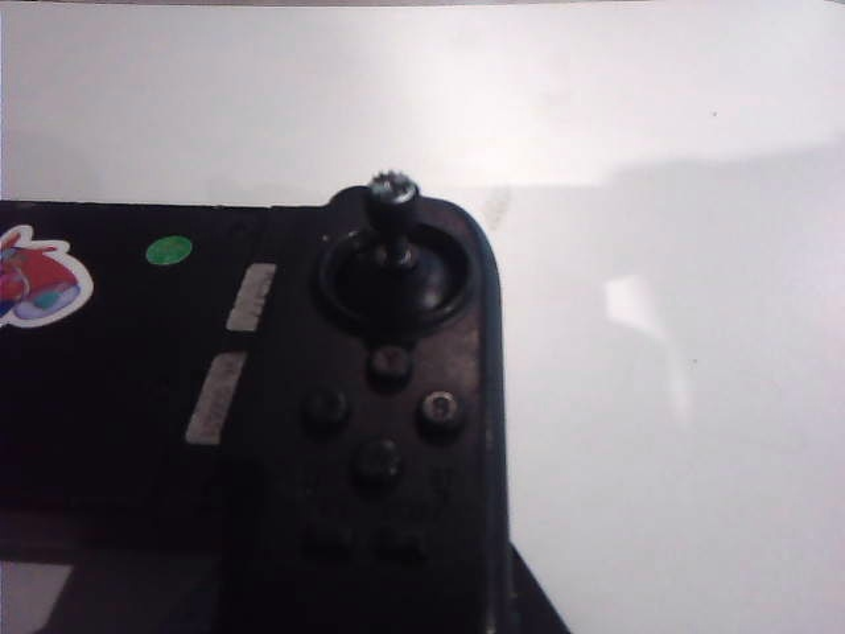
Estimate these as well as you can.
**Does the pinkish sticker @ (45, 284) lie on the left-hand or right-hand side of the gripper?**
left

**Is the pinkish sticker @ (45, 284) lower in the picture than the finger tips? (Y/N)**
N

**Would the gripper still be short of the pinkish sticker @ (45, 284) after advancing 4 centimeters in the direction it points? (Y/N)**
Y

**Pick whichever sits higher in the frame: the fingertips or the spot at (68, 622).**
the fingertips

